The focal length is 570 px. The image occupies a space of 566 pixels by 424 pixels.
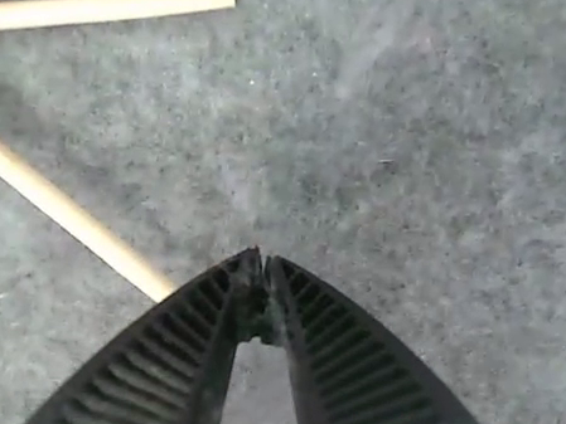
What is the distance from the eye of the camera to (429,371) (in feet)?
0.309

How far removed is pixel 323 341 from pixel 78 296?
0.066 metres

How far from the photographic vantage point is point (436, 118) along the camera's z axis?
13.5cm

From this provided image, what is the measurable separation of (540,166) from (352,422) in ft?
0.280

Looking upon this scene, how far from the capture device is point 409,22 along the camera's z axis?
13.1 cm

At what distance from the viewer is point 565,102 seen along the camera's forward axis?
0.445ft

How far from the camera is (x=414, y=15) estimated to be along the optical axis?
0.131m

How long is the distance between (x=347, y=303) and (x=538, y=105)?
7.0cm

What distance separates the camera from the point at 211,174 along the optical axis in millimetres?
135

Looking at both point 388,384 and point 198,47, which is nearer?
point 388,384

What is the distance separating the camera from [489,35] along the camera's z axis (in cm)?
13.2

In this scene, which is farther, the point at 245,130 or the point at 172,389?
the point at 245,130

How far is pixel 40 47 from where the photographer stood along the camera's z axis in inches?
5.09

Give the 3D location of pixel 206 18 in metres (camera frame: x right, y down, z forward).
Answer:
(-0.018, -0.045, 0.130)

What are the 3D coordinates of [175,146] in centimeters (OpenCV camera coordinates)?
(-2.5, -1.5, 13.4)

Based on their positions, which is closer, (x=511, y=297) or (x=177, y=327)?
(x=177, y=327)

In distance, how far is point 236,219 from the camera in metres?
0.137

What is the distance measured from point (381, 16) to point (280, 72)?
0.089 ft

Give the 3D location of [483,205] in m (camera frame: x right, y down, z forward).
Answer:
(0.050, -0.002, 0.139)

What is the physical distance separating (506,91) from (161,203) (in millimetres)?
87
